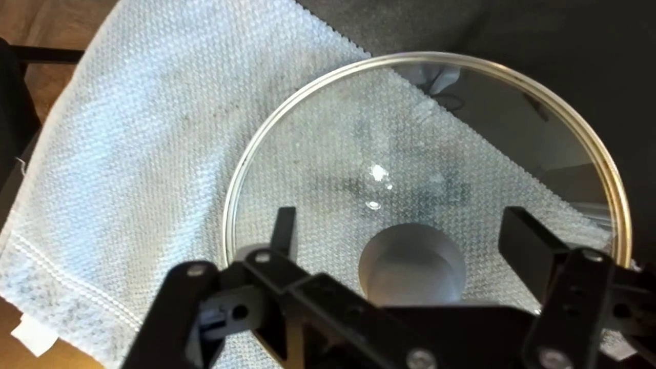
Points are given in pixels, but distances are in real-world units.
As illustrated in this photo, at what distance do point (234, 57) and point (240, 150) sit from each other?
0.206 ft

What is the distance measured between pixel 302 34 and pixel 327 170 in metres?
0.090

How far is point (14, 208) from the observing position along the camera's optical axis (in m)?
0.316

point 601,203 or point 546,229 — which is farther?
point 601,203

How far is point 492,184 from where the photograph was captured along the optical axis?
9.46 inches

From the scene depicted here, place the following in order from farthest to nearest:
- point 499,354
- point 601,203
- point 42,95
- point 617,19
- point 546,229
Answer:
point 42,95
point 601,203
point 617,19
point 546,229
point 499,354

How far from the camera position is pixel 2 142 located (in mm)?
647

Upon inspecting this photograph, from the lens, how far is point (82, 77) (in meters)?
0.275

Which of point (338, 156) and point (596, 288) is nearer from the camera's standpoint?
point (596, 288)

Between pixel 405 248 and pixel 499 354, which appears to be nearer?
pixel 499 354

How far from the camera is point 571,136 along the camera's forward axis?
227 millimetres

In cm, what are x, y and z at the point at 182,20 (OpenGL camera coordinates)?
(-10.0, 11.2, -25.5)

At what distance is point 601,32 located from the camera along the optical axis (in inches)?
8.47

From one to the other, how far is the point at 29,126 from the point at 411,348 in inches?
32.55

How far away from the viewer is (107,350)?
0.329 m

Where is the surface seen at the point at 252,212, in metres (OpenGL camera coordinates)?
(-0.057, -0.020, -0.274)

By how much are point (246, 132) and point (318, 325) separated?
7.65 inches

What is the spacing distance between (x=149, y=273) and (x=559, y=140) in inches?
12.09

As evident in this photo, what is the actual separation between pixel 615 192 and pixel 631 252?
0.044 metres

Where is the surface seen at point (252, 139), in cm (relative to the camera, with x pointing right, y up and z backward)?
(-5.3, 3.1, -25.6)

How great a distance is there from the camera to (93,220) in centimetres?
29.9

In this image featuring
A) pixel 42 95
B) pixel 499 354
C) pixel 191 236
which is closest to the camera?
pixel 499 354

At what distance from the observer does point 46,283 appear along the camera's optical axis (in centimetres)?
32.0
